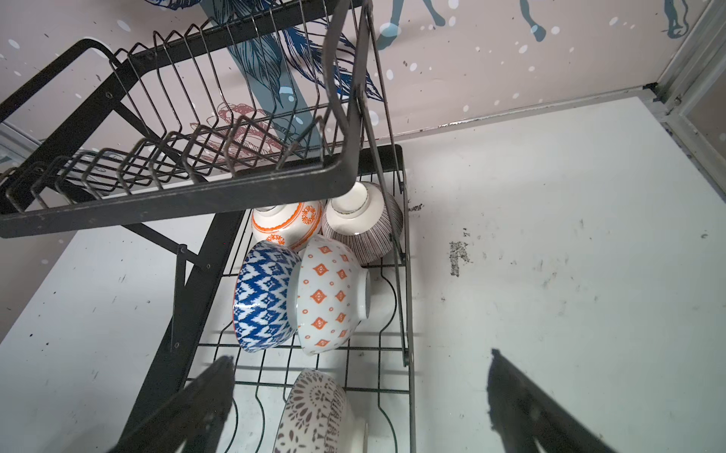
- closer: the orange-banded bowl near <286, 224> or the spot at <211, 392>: spot at <211, 392>
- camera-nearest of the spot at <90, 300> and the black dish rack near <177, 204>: black dish rack near <177, 204>
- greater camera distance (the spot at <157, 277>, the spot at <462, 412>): spot at <157, 277>
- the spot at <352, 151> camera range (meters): 0.117
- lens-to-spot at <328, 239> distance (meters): 0.269
